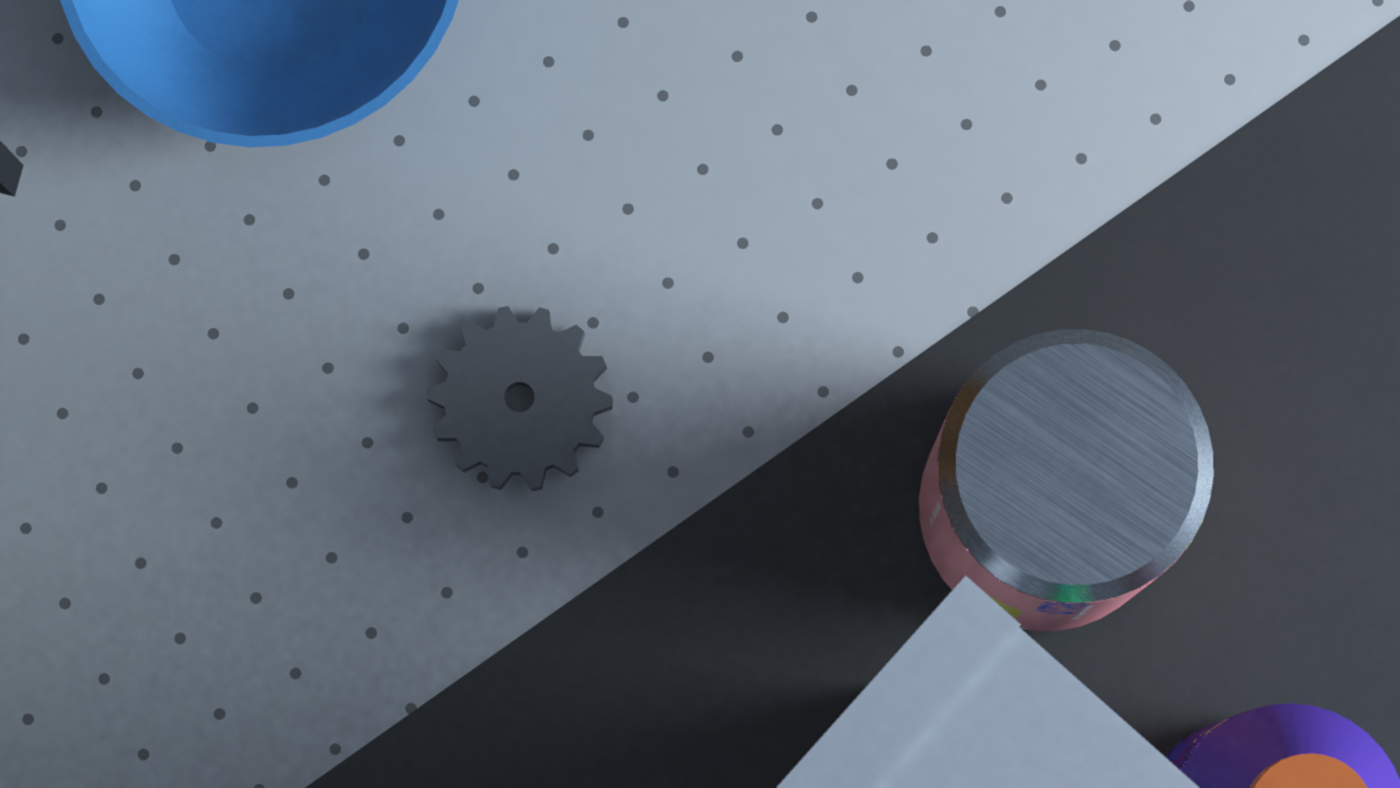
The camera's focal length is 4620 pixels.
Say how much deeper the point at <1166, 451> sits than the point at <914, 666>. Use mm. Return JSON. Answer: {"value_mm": 284}
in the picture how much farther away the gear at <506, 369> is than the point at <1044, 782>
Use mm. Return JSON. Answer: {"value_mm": 403}
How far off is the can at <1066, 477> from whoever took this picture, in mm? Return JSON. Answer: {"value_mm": 1103}
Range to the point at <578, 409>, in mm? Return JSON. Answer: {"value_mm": 1220}
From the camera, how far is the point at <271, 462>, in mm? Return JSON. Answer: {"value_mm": 1227}
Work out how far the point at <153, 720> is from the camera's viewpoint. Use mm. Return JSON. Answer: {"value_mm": 1220}
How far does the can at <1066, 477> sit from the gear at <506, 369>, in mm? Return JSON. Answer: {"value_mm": 184}
